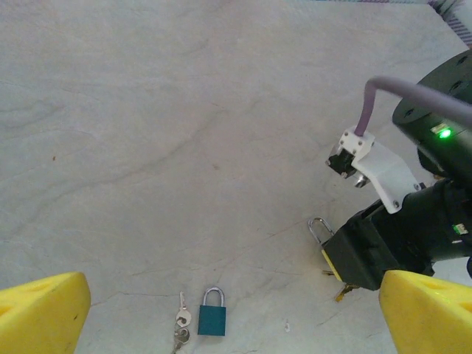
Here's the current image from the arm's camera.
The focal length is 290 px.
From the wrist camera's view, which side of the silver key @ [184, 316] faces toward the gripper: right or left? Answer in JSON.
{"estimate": "right"}

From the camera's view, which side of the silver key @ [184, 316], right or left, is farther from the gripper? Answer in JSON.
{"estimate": "left"}

